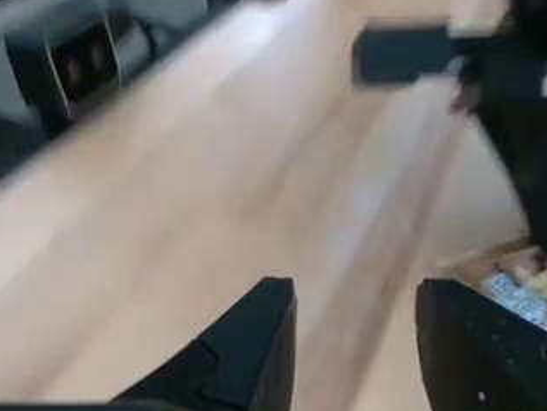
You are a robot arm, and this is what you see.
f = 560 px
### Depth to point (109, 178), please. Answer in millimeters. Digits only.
264

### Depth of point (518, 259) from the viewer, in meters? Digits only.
0.224

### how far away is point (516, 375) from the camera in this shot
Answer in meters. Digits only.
0.066

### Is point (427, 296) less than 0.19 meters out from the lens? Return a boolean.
true

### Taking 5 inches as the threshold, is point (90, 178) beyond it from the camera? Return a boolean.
true

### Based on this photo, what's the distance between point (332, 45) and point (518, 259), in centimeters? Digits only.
19.4

